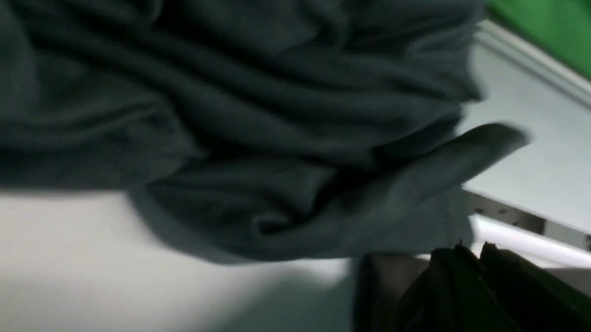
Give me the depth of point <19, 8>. 3.5 in
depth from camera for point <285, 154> 4.9 in
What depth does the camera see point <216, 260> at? 5.2 in
